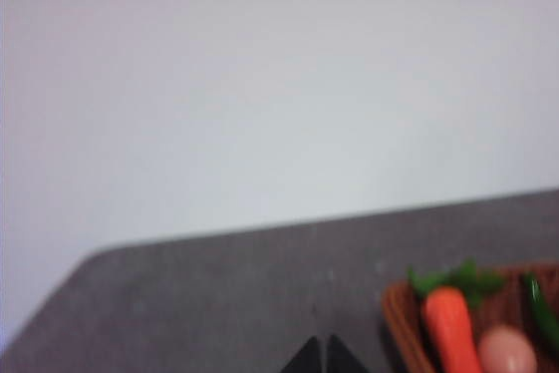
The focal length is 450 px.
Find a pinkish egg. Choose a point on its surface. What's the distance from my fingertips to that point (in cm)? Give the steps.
Where the fingertips would meet: pixel (327, 348), depth ≈ 12.3 cm
Pinkish egg: pixel (506, 353), depth ≈ 34.4 cm
Forward = object depth − fingertip depth = 34.4 − 12.3 = 22.1 cm
Right of the fingertips ≈ 13.7 cm
Down from the fingertips ≈ 5.6 cm
Total distance = √(forward² + right² + down²) = √(22.1² + 13.7² + 5.6²) = 26.6 cm
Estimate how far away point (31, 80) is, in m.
0.633
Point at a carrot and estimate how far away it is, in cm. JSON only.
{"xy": [443, 309], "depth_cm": 37.0}
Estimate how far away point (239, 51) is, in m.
0.653
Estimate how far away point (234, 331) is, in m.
0.490
